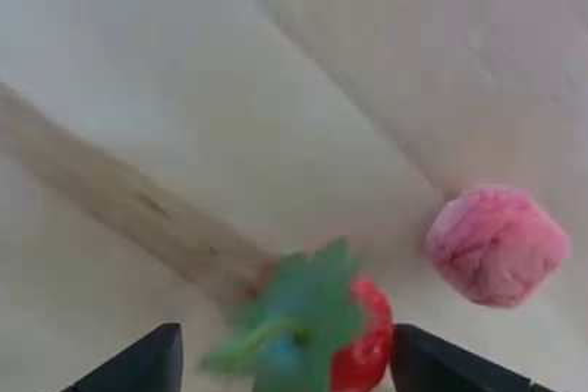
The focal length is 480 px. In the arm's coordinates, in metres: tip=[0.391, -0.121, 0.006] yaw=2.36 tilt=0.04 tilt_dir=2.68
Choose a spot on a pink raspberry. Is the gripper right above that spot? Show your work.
Pink raspberry: pixel (497, 244)
Going straight down, the gripper lands at: (301, 343)
Gap right in the picture ≈ 0.038 m
Gap up in the picture ≈ 0.025 m
Picture right, in the arm's axes = (cos(yaw), sin(yaw)) = (cos(2.36), sin(2.36)) = (-0.710, 0.704)
Picture up, in the arm's axes = (-sin(yaw), cos(yaw)) = (-0.704, -0.710)
Move = gap right · picture right + gap up · picture up = 0.038 · (-0.710, 0.704) + 0.025 · (-0.704, -0.710) = (-0.045, 0.009) m
Goal = tip + move = (0.391, -0.121) + (-0.045, 0.009) = (0.346, -0.112) m
Length of the move = √((-0.045)² + 0.009²) = 0.046 m
Lined up (within 0.02 m)? 0.046 ≥ 0.02, so no
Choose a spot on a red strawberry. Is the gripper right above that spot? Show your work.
Red strawberry: pixel (337, 345)
Going straight down, the gripper lands at: (301, 343)
Gap right in the picture ≈ 0.006 m
Gap up in the picture ≈ 0.004 m
Picture right, in the arm's axes = (cos(yaw), sin(yaw)) = (cos(2.36), sin(2.36)) = (-0.710, 0.704)
Picture up, in the arm's axes = (-sin(yaw), cos(yaw)) = (-0.704, -0.710)
Move = gap right · picture right + gap up · picture up = 0.006 · (-0.710, 0.704) + 0.004 · (-0.704, -0.710) = (-0.007, 0.001) m
Goal = tip + move = (0.391, -0.121) + (-0.007, 0.001) = (0.384, -0.120) m
Length of the move = √((-0.007)² + 0.001²) = 0.007 m
Lined up (within 0.02 m)? 0.007 < 0.02, so yes
